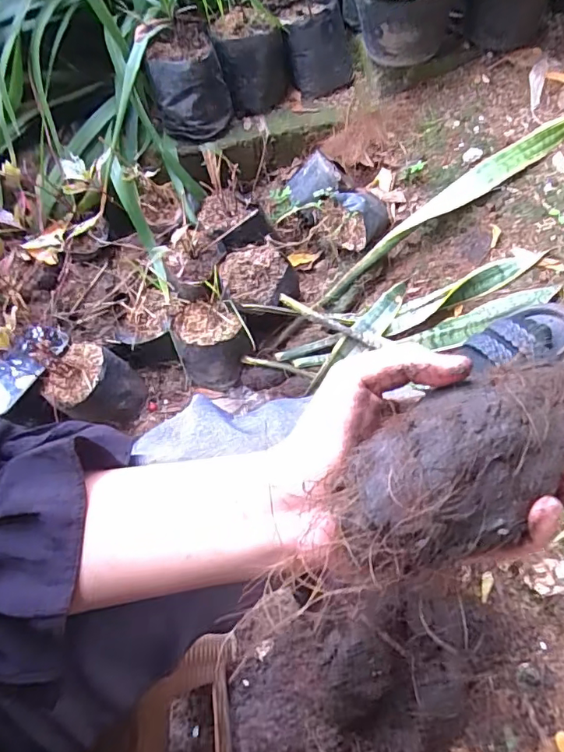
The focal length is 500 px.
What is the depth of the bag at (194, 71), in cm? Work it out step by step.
Edges: (169, 24), (209, 141)
True size ~ 21.7 cm
Size in the image = sqrt((209 - 169)**2 + (141 - 24)**2) = 124 px
Distance = focal length * true size / size in the image = 500 * 21.7 / 124 = 87.5 cm
